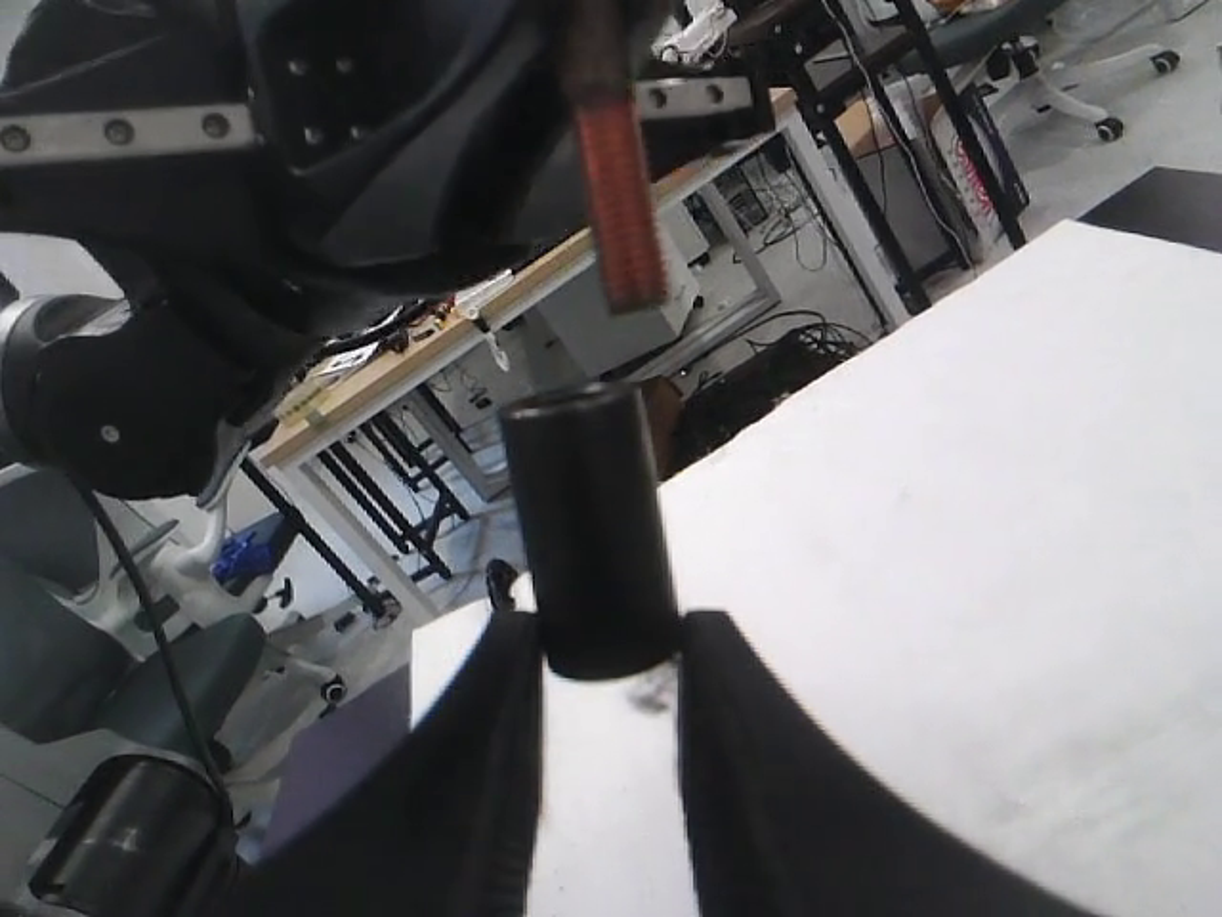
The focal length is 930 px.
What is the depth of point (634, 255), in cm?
12.6
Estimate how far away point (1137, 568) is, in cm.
40.5
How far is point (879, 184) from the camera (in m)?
2.317
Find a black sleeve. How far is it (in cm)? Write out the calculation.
Location: (589, 520)
Endpoints: (568, 389), (621, 677)
Size in pixels = sqrt((621 - 568)**2 + (677 - 389)**2) = 293 px
True size ~ 3.5 cm
Distance = focal length * true size / size in pixels = 930 * 3.5 / 293 = 11.1 cm
